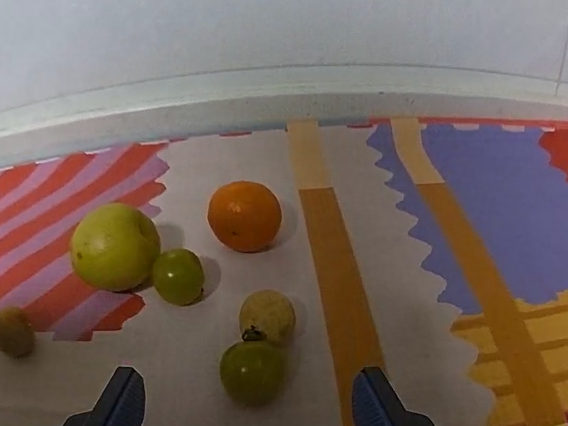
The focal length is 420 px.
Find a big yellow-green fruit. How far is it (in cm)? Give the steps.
Position in the image: (113, 244)
Opposite edges: (96, 287), (132, 207)
Size in the image = sqrt((132 - 96)^2 + (287 - 207)^2) = 88 px
Physical size: about 4.8 cm
Depth = focal length * physical size / size in the image = 420 * 4.8 / 88 = 22.9 cm
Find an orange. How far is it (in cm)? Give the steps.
Position in the image: (243, 211)
Opposite edges: (208, 207), (279, 225)
Size in the image = sqrt((279 - 208)^2 + (225 - 207)^2) = 73 px
Physical size: about 4.1 cm
Depth = focal length * physical size / size in the image = 420 * 4.1 / 73 = 23.6 cm
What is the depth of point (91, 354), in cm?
20.7
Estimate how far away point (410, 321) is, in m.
0.21
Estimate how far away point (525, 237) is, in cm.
24.2
